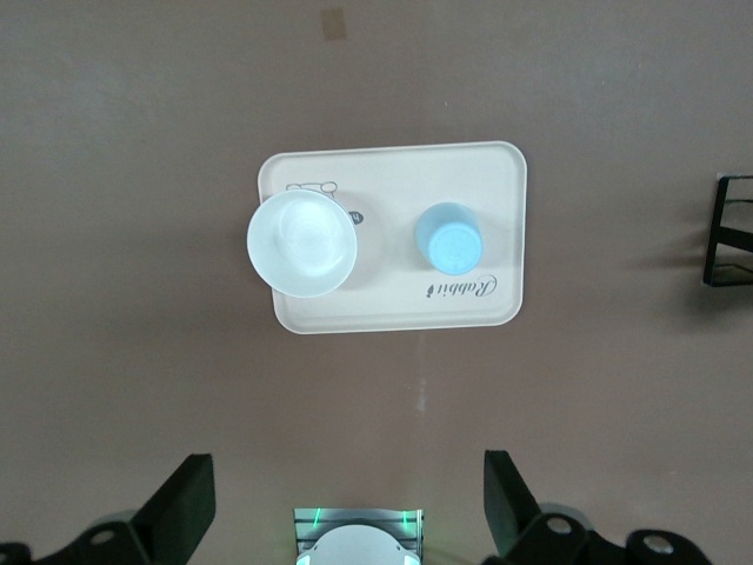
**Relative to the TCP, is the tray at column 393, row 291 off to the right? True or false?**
true

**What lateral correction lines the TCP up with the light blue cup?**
right by 0.077 m

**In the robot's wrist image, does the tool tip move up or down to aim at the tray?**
up

